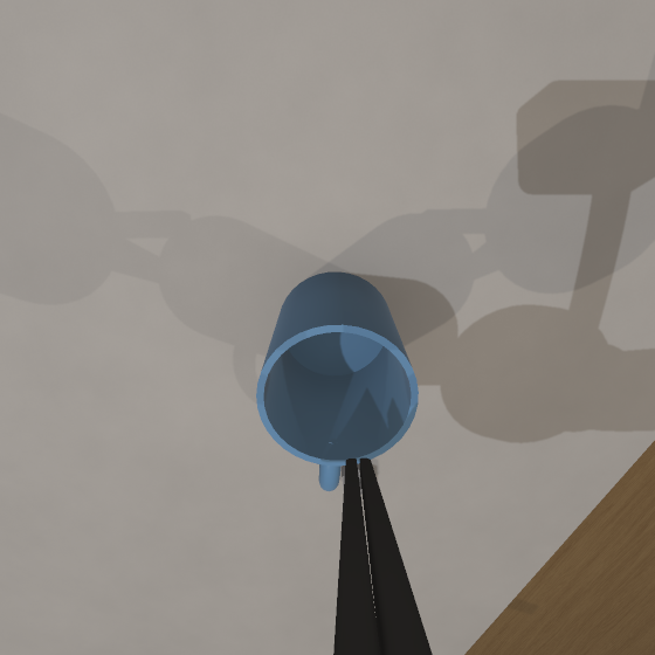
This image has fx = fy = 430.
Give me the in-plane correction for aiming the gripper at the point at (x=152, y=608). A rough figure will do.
6 inches left, 9 inches down
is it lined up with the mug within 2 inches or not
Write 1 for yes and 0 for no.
1
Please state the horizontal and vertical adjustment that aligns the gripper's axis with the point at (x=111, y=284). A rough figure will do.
5 inches left, 1 inch up
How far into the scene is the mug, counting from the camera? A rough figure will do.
10 inches
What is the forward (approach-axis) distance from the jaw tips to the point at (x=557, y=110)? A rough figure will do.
4 inches
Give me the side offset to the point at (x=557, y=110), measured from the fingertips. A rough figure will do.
4 inches right
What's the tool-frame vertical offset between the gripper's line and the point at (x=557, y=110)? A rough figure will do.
5 inches up
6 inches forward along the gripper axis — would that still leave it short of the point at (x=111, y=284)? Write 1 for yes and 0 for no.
0
